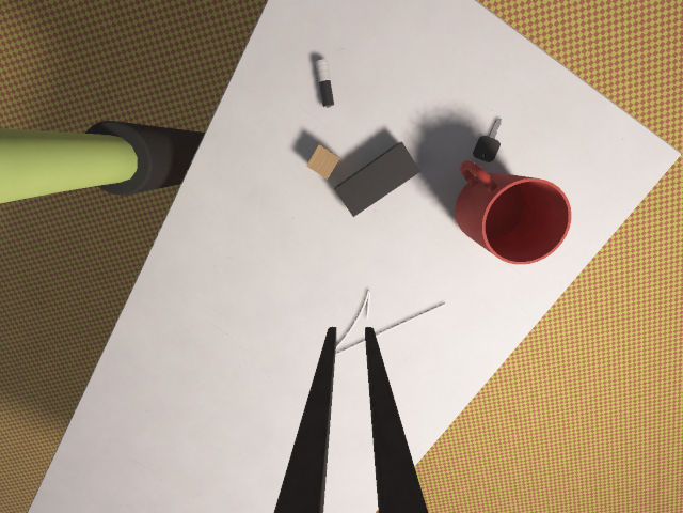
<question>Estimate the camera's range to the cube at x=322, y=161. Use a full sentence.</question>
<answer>The image puts the cube at x=322, y=161 at a depth of 42.9cm.</answer>
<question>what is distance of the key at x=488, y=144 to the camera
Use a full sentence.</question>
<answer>In camera coordinates, the key at x=488, y=144 has a depth of 44.4cm.</answer>
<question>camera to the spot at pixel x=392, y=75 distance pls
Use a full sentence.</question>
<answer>The spot at pixel x=392, y=75 appears at a camera distance of 42.7cm.</answer>
